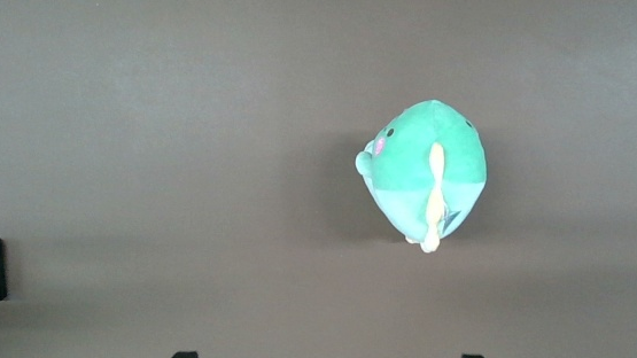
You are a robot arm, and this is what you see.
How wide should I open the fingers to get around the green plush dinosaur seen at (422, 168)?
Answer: Around 10.9 cm
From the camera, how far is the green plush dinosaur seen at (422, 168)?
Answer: Around 36.5 cm
